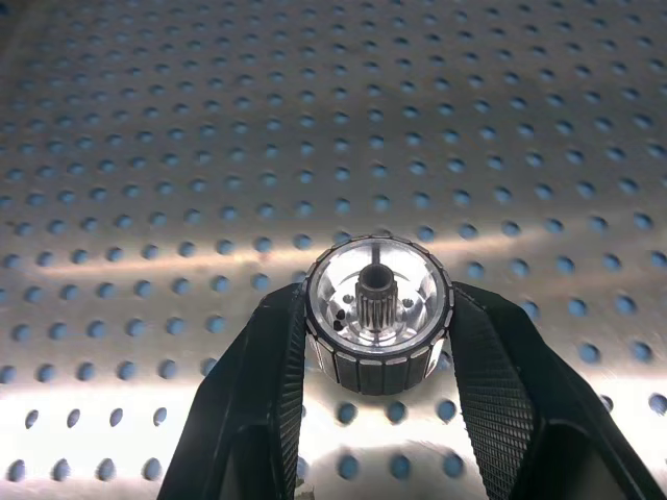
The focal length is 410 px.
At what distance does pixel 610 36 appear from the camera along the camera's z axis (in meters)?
0.203

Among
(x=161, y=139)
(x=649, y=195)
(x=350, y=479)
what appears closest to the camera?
(x=350, y=479)

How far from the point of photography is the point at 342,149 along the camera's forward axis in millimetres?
186

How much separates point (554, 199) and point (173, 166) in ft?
0.543

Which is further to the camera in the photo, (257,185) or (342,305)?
(257,185)

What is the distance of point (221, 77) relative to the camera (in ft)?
0.710

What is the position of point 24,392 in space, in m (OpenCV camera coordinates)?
(-0.111, 0.052, 0.150)

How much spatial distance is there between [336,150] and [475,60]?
87mm

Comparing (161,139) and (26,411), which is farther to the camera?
(161,139)

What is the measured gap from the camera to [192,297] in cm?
16.1

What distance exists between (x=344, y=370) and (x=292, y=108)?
0.139 m

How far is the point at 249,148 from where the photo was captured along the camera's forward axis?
19.0cm

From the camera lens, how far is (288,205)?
0.174m

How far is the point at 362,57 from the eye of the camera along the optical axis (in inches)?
8.26

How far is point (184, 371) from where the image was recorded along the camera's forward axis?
0.481 ft

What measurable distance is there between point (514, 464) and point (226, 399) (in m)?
0.046

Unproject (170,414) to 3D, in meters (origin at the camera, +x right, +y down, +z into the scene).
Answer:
(-0.054, 0.057, 0.141)

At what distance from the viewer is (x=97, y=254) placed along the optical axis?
6.82 inches

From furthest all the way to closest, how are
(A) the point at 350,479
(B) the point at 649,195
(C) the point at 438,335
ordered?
1. (B) the point at 649,195
2. (A) the point at 350,479
3. (C) the point at 438,335

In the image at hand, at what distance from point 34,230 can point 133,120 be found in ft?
0.234

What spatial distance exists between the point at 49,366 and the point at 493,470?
15.6 cm

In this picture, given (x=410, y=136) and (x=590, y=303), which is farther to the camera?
(x=410, y=136)

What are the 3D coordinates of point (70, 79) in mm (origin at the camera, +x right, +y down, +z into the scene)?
(-144, -95, 228)
